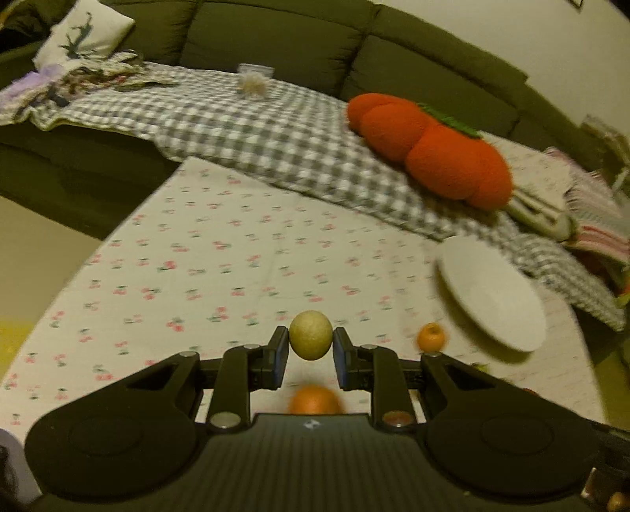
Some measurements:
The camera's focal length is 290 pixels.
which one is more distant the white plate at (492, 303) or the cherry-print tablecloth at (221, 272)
The white plate.
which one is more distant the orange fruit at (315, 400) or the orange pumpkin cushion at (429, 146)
The orange pumpkin cushion.
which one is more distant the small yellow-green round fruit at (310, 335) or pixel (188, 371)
The small yellow-green round fruit at (310, 335).
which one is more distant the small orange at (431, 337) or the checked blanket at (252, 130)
The checked blanket.
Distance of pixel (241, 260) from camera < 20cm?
No.
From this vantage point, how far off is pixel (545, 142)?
29.9in.
